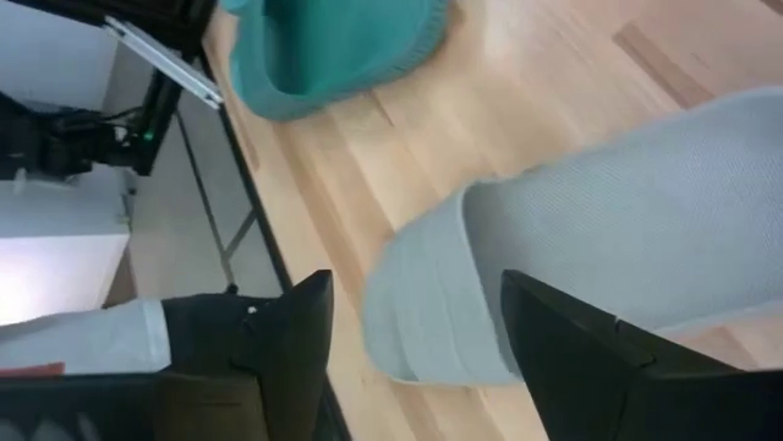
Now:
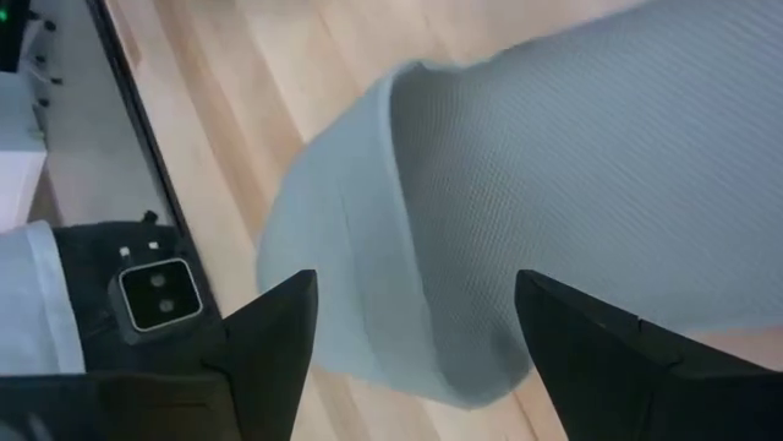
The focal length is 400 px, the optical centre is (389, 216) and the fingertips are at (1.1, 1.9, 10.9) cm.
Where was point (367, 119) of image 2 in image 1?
[448, 216]
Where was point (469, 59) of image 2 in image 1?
[506, 172]
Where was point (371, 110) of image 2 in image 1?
[451, 210]
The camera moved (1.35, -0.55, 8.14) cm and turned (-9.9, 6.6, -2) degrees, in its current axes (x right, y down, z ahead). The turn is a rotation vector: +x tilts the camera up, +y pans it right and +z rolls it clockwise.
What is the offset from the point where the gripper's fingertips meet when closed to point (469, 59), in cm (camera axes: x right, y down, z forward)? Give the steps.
In image 1: (506, 172)
Lens distortion: small
Corrected for the turn = (506, 172) rotated by (9.9, -6.6, 2) degrees = (463, 106)
Parallax in y = 106 − 59 = 47 px
Pixels from centre = 106 − 216 = -110 px
Depth = (focal length × move down − pixels from centre × move ahead) / parallax = (400 × (-0.55) − (-110) × 8.14) / 47 = (-220 − (-895.4)) / 47 = 675.4 / 47 = 14.4 cm
Right of the camera = (x − centre x) × depth / focal length = (469 − 389) × 14.4 / 400 = 2.9 cm
Down from the camera = (y − centre y) × depth / focal length = (59 − 216) × 14.4 / 400 = -5.7 cm
Offset = (right, down, depth) − fingertips = (2.9, -5.7, 14.4) − (1.1, 1.9, 10.9) = (1.8, -7.6, 3.5) cm
Between the fingers? no
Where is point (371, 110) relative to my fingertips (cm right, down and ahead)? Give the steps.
In image 1: (451, 210)
Lens distortion: small
Corrected for the turn = (451, 210) rotated by (9.9, -6.6, 2) degrees = (406, 142)
Parallax in x = 406 − 371 = 35 px
Pixels from centre = 406 − 389 = 17 px
Depth = (focal length × move right − pixels from centre × move ahead) / parallax = (400 × 1.35 − 17 × 8.14) / 35 = (540 − 138.38) / 35 = 401.62 / 35 = 11.5 cm
Right of the camera = (x − centre x) × depth / focal length = (371 − 389) × 11.5 / 400 = -0.5 cm
Down from the camera = (y − centre y) × depth / focal length = (110 − 216) × 11.5 / 400 = -3.0 cm
Offset = (right, down, depth) − fingertips = (-0.5, -3.0, 11.5) − (1.1, 1.9, 10.9) = (-1.6, -4.9, 0.6) cm
Between the fingers? no
